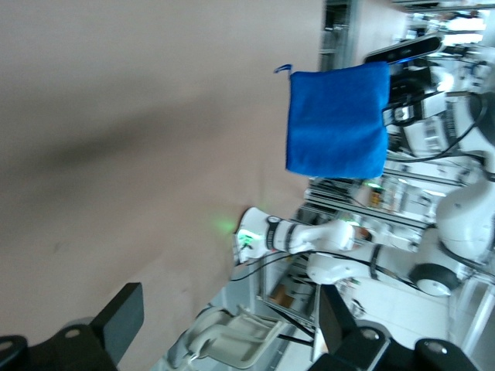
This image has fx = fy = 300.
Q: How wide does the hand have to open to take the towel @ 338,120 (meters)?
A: I'd say 0.102 meters.
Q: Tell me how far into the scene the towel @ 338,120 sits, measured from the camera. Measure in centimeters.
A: It's 32.6 centimeters away.
